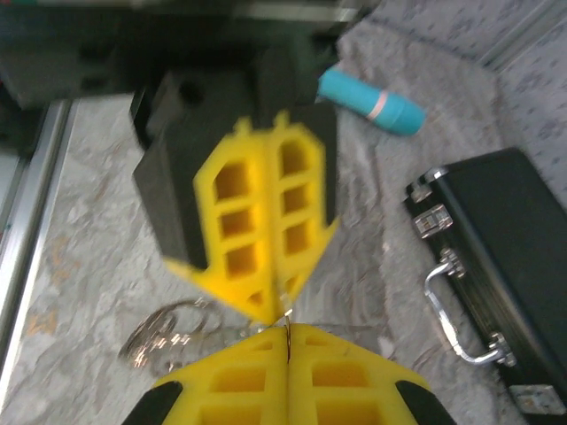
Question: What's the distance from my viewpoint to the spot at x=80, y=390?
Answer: The depth of the spot at x=80, y=390 is 22.3 centimetres.

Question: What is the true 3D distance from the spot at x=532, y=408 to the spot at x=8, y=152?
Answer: Measured point to point, the spot at x=532, y=408 and the spot at x=8, y=152 are 51.8 centimetres apart.

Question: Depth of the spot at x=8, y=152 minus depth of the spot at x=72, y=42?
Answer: Measured from the camera, the spot at x=8, y=152 sits behind the spot at x=72, y=42 by 20.2 centimetres.

